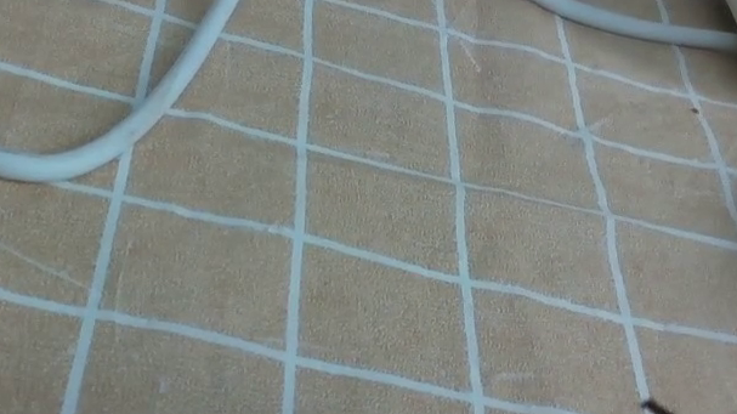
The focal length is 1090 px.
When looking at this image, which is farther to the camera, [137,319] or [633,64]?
[633,64]

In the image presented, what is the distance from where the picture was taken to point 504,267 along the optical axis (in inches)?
12.14

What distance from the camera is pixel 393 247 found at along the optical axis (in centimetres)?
29.5

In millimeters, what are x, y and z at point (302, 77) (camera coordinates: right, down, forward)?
(-20, -39, 333)

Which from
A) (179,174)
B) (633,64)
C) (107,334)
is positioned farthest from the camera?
(633,64)

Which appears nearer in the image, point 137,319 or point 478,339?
point 137,319

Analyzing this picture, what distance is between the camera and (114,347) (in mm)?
233

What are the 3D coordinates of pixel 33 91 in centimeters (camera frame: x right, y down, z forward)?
(-8.7, -3.0, 27.8)

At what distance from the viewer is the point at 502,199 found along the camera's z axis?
1.085 feet

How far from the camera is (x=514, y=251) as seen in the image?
316 millimetres

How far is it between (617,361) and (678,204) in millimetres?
83

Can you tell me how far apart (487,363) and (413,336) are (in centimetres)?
2.0

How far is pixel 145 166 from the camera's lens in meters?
0.276

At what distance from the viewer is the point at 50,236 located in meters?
0.247

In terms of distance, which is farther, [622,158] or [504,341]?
[622,158]

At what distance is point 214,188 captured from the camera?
28.1 centimetres

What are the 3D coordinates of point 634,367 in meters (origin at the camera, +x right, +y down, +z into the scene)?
(0.071, 0.043, 0.301)

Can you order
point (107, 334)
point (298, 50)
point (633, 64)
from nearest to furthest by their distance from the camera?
1. point (107, 334)
2. point (298, 50)
3. point (633, 64)

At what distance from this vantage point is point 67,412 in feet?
0.711

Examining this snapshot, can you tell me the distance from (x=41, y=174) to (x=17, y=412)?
6.6cm

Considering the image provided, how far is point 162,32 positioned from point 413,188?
0.285 feet
